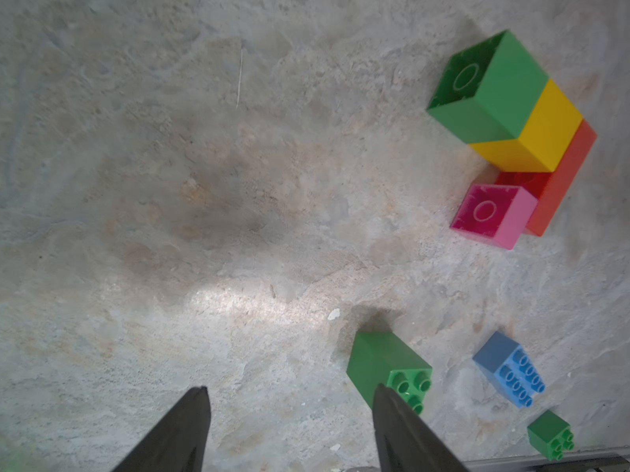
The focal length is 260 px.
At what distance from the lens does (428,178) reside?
0.172 metres

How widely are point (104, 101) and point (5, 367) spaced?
0.403 feet

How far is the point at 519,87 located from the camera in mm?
146

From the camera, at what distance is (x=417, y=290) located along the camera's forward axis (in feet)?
0.620

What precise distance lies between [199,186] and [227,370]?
100 mm

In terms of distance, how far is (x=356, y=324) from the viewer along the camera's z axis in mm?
176

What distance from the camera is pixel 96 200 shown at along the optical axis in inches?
4.30

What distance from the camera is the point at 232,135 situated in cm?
12.5

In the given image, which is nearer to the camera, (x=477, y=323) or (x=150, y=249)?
(x=150, y=249)

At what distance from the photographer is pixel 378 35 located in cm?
14.3

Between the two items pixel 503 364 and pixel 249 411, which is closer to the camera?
pixel 249 411

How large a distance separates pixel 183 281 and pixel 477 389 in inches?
10.29

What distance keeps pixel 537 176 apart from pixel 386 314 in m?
0.121

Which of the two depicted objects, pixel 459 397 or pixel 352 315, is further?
pixel 459 397

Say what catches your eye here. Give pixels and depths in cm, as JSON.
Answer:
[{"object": "blue brick", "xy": [510, 368], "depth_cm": 21.5}, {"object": "loose green brick", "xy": [382, 364], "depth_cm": 15.6}]

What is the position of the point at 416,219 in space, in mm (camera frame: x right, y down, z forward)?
(64, -9, 176)

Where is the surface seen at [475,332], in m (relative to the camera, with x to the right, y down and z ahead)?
(0.129, 0.074, 0.222)

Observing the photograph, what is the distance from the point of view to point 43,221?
10.3 cm
